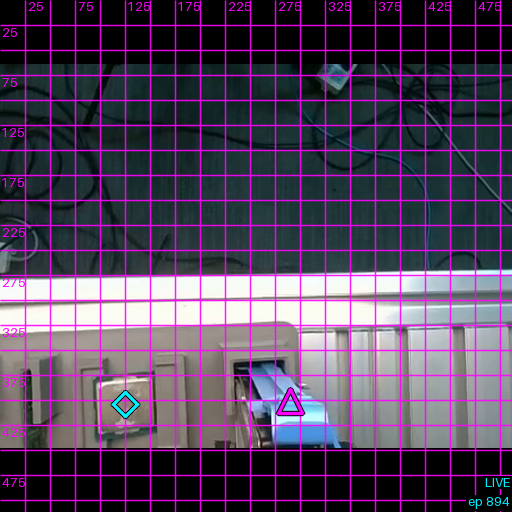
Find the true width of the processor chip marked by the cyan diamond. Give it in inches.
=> Side to side, the width of the processor chip marked by the cyan diamond is about 1.4 inches.
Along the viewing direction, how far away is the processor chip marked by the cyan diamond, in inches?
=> The processor chip marked by the cyan diamond appears at a camera distance of 10.1 inches.
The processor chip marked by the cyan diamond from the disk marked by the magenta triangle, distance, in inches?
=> The actual distance between the processor chip marked by the cyan diamond and the disk marked by the magenta triangle is close to 5.9 inches.
